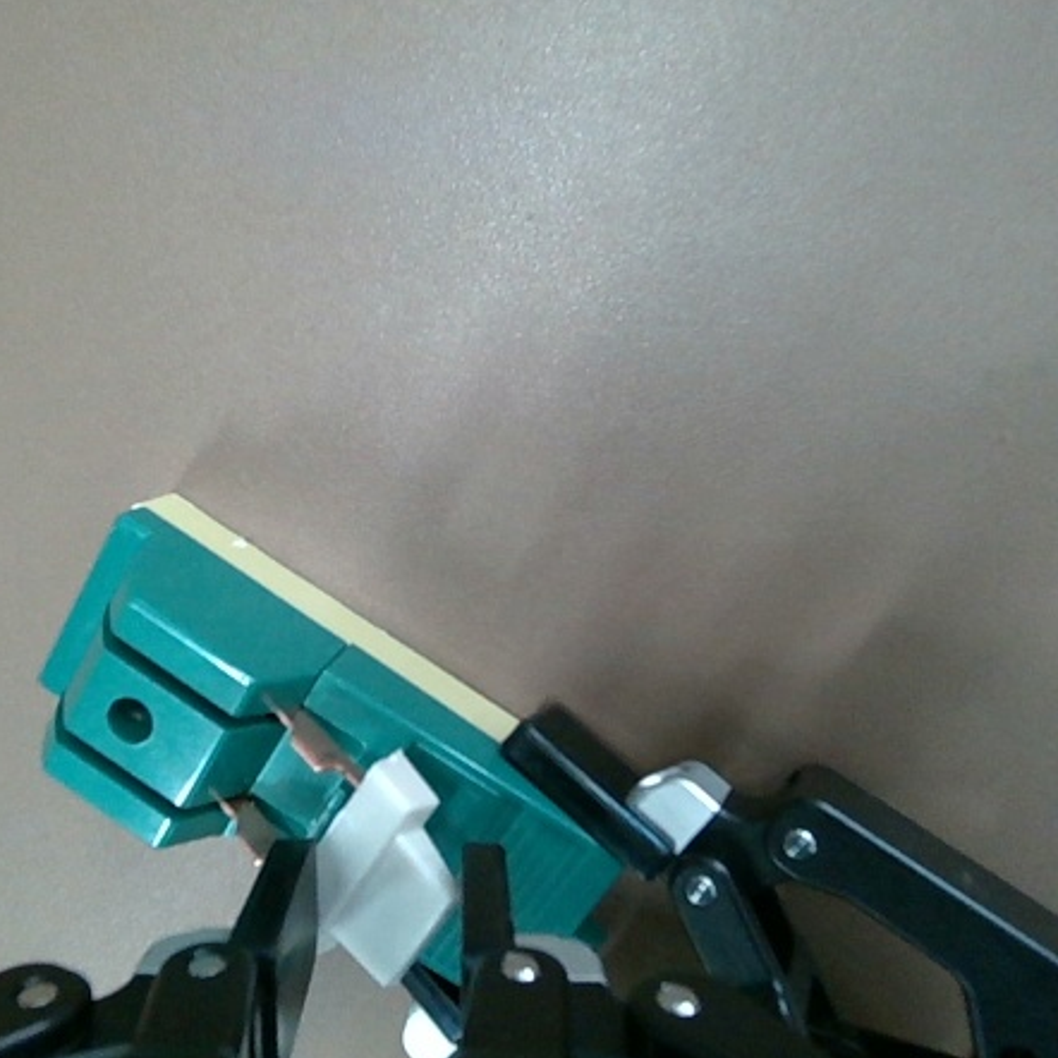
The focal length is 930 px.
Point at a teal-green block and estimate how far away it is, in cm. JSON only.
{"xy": [185, 609], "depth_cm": 16.5}
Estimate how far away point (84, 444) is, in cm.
20.4
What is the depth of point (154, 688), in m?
0.16
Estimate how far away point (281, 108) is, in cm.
18.2
